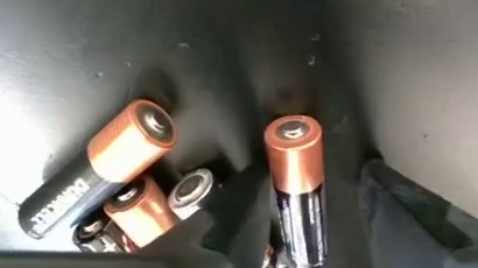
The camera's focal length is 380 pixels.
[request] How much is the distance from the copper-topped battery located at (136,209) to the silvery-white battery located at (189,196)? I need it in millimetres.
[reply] I get 13 millimetres.
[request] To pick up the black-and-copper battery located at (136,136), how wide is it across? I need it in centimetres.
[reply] About 1.3 centimetres across.
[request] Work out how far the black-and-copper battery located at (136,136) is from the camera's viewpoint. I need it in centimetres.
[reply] The black-and-copper battery located at (136,136) sits about 8.5 centimetres away.
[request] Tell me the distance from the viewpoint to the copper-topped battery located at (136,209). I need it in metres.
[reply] Depth: 0.095 metres.
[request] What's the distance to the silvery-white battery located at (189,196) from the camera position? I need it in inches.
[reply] About 3.8 inches from the camera.
